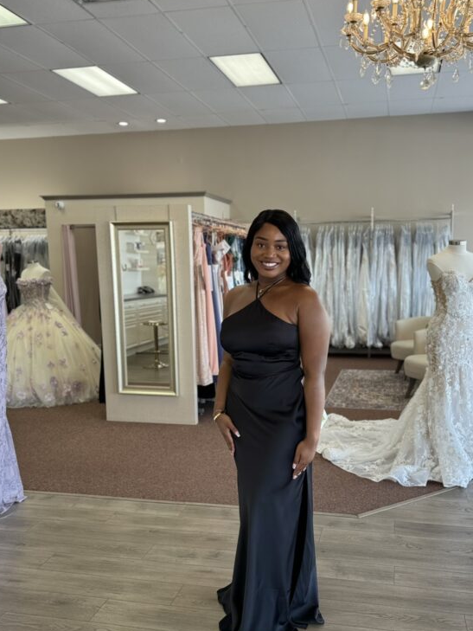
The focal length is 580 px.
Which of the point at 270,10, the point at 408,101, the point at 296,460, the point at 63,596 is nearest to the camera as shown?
the point at 296,460

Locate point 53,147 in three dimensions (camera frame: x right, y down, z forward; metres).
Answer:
(-2.79, -2.54, 9.28)

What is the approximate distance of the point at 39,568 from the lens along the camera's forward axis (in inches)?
109

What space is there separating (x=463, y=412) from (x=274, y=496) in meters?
2.20

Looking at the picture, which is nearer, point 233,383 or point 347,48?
point 233,383

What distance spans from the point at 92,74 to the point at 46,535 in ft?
16.0

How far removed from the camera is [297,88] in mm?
6693

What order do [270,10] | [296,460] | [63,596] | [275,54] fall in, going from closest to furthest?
[296,460] < [63,596] < [270,10] < [275,54]

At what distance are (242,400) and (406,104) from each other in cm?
635

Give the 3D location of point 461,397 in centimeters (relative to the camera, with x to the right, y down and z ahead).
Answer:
(150, 55, 377)

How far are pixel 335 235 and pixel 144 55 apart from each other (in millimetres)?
3553

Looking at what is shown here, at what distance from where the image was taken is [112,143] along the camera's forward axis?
358 inches

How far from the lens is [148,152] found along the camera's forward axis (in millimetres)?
8970

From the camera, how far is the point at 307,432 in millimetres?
2042

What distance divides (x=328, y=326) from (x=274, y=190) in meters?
6.93

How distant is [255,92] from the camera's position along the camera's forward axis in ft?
22.3

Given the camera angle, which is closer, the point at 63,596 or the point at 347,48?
the point at 63,596

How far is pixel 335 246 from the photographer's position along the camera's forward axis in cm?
807

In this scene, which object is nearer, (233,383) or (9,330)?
(233,383)

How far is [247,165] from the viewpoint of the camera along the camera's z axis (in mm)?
8695

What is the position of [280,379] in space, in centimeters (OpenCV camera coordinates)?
(16, 23, 203)

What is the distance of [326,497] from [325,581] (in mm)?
963

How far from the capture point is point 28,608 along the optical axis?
2414 mm
